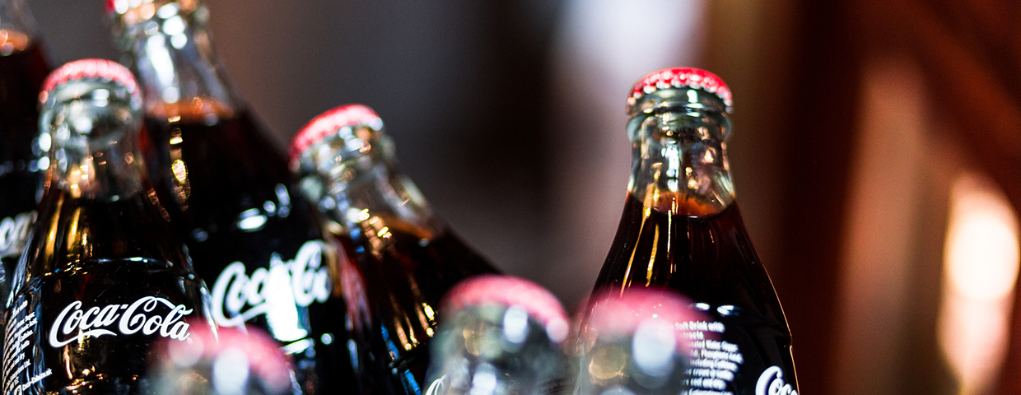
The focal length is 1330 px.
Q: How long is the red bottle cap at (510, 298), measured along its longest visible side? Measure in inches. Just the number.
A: 1.2
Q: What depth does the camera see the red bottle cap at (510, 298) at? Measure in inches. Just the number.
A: 13.3
